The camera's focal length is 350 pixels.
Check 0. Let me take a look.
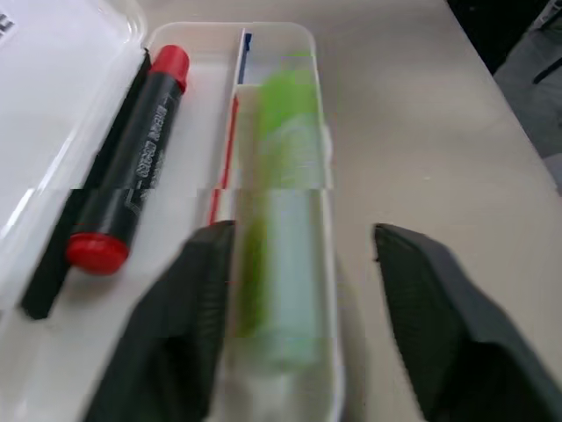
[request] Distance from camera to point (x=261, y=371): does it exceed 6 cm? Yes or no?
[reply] yes
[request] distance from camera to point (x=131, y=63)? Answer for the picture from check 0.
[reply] Its depth is about 16.8 cm.
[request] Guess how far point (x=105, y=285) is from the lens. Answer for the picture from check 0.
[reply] 12.3 cm, roughly.
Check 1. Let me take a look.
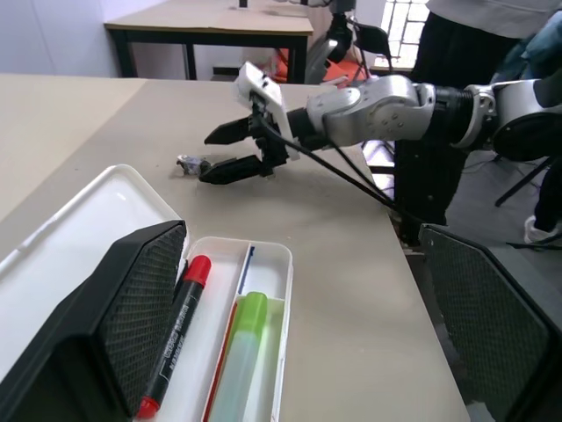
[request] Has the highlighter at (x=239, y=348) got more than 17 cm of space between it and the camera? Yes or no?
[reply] yes
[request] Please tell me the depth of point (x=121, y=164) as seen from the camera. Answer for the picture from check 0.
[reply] Approximately 13.2 cm.
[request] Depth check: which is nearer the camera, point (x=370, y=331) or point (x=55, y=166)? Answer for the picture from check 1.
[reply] Point (x=370, y=331) is the nearer one.
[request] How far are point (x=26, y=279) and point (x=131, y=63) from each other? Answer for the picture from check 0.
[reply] About 11.2 cm, straight-line.
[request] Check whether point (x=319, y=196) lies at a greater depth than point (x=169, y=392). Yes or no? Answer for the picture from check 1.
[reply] yes
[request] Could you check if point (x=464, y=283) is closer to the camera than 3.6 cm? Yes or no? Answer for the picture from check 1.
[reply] no
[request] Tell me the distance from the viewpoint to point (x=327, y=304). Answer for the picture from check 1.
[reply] Approximately 26.6 cm.
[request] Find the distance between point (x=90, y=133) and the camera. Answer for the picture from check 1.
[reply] 53.4 cm.
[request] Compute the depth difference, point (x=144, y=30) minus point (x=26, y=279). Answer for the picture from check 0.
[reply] Depth difference is 8.1 cm.
